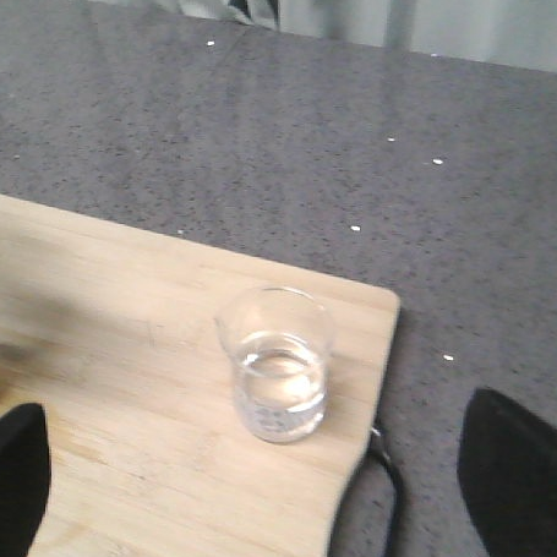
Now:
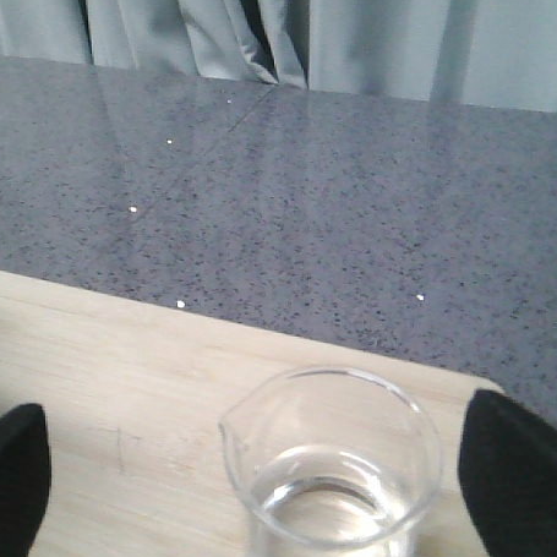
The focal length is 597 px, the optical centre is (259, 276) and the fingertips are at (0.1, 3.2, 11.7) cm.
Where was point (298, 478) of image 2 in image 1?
[261, 350]
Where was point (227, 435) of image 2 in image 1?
[219, 324]
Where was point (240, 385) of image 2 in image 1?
[226, 292]
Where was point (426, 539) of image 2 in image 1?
[337, 384]
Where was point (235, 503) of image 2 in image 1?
[225, 364]
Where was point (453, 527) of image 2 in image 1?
[354, 377]
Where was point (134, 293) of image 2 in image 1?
[144, 222]
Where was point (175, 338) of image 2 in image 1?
[180, 259]
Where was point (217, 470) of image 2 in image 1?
[213, 345]
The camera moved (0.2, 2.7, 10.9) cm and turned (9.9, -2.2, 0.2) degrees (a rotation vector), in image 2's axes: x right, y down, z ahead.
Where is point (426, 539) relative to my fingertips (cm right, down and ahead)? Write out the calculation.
In image 1: (337, 384)
Lens distortion: small
With the camera's turn undone = (337, 384) rotated by (-9.9, 2.2, -0.2) degrees = (365, 496)
Shift in x = 365 − 426 = -61 px
Pixels from centre = 365 − 259 = 106 px
Depth = (focal length × move right − pixels from centre × move ahead) ÷ shift = (597 × 0.2 − 106 × 10.9) ÷ (-61) = (119.4 − 1155.4) ÷ (-61) = -1036 ÷ (-61) = 17.0 cm
Right of the camera = (x − centre x) × depth ÷ focal length = (426 − 259) × 17.0 ÷ 597 = 4.8 cm
Down from the camera = (y − centre y) × depth ÷ focal length = (539 − 276) × 17.0 ÷ 597 = 7.5 cm
From the fingertips = (right, down, depth) − fingertips = (4.8, 7.5, 17.0) − (0.1, 3.2, 11.7) = (4.7, 4.3, 5.3) cm
Between the fingers? no
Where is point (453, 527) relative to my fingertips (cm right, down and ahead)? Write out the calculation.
In image 1: (354, 377)
Lens distortion: small
With the camera's turn undone = (354, 377) rotated by (-9.9, 2.2, -0.2) degrees = (383, 488)
Shift in x = 383 − 453 = -70 px
Pixels from centre = 383 − 259 = 124 px
Depth = (focal length × move right − pixels from centre × move ahead) ÷ shift = (597 × 0.2 − 124 × 10.9) ÷ (-70) = (119.4 − 1351.6) ÷ (-70) = -1232.2 ÷ (-70) = 17.6 cm
Right of the camera = (x − centre x) × depth ÷ focal length = (453 − 259) × 17.6 ÷ 597 = 5.7 cm
Down from the camera = (y − centre y) × depth ÷ focal length = (527 − 276) × 17.6 ÷ 597 = 7.4 cm
From the fingertips = (right, down, depth) − fingertips = (5.7, 7.4, 17.6) − (0.1, 3.2, 11.7) = (5.6, 4.2, 5.9) cm
Between the fingers? no
